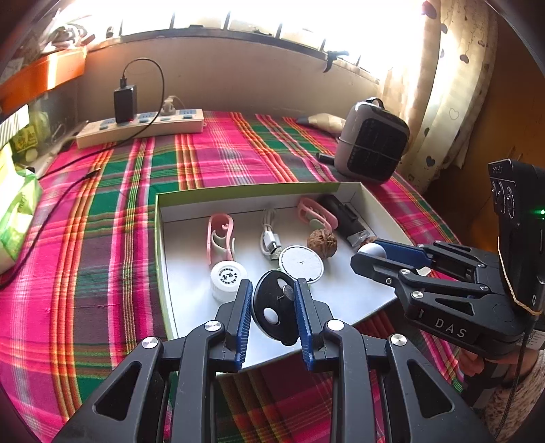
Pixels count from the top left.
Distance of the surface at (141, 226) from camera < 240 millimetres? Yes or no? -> Yes
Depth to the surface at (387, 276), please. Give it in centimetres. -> I'd say 12.8 centimetres.
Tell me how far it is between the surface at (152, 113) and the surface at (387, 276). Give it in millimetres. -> It's about 447 millimetres.
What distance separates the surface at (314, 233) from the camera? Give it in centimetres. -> The depth is 19.3 centimetres.
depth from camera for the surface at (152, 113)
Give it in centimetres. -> I'd estimate 31.1 centimetres.
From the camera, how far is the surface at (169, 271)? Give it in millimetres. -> I'd estimate 151 millimetres.
